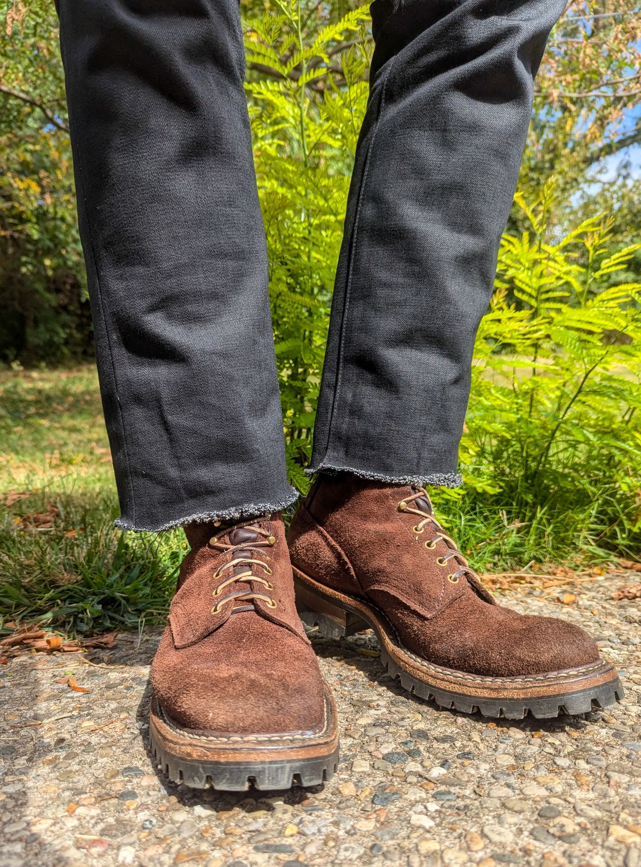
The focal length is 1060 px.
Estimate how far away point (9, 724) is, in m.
0.74
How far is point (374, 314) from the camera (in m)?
0.78
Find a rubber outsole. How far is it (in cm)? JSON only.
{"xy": [435, 677], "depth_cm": 74.9}
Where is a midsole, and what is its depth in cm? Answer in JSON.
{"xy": [452, 676], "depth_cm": 74.3}
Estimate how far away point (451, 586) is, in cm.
76.8
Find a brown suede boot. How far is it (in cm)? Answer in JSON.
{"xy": [434, 606], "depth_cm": 75.9}
